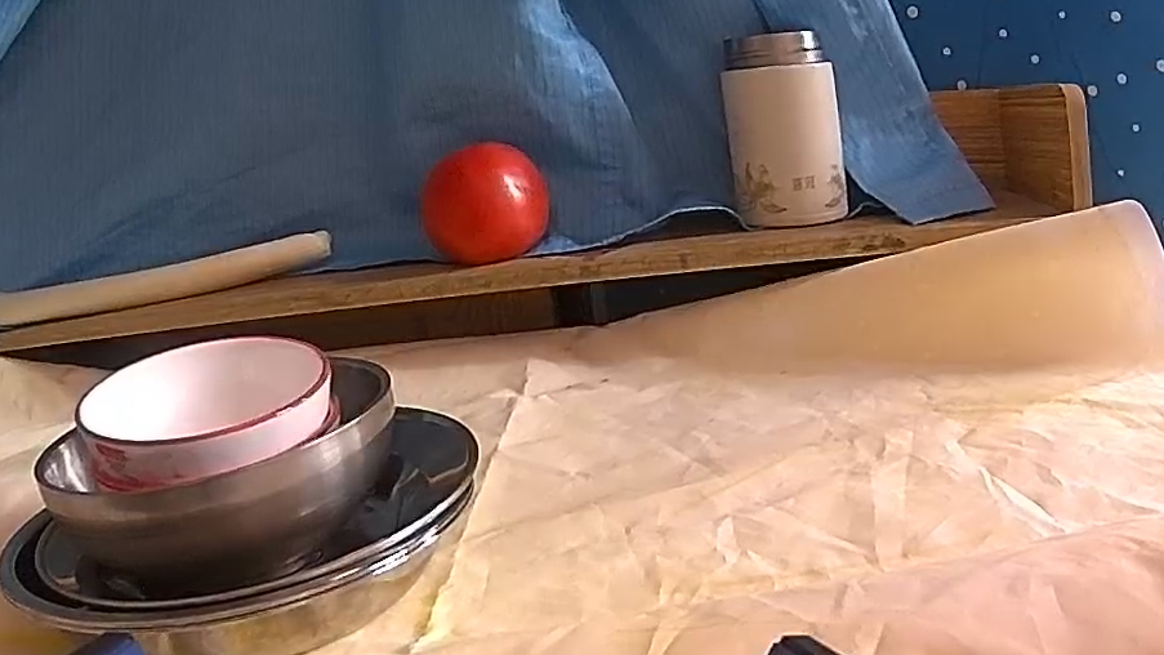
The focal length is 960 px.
Where in the image can you see a white flask?
column 786, row 130
Where in the image do you see the raised wooden shelf, and how far from the camera (in millimeters)?
column 574, row 266, 507 millimetres
Find a red tomato and give the pixel.
column 486, row 204
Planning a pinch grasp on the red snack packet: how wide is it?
No red snack packet visible.
Find a steel bowl. Give the pixel, then the depth in millimeters.
column 239, row 504, 277 millimetres
